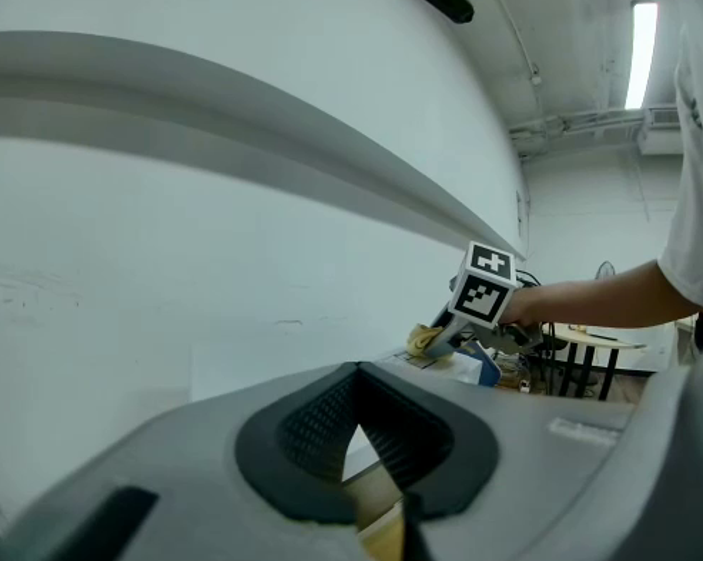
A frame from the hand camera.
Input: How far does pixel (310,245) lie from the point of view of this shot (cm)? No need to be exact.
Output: That's 59 centimeters.
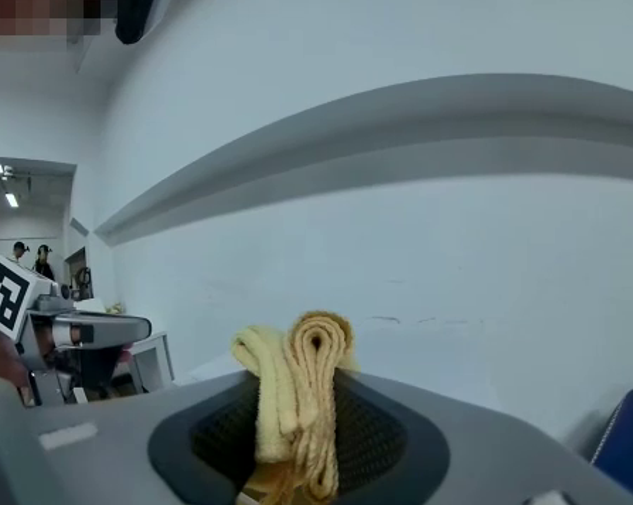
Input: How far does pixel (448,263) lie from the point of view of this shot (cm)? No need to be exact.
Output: That's 47 centimeters.
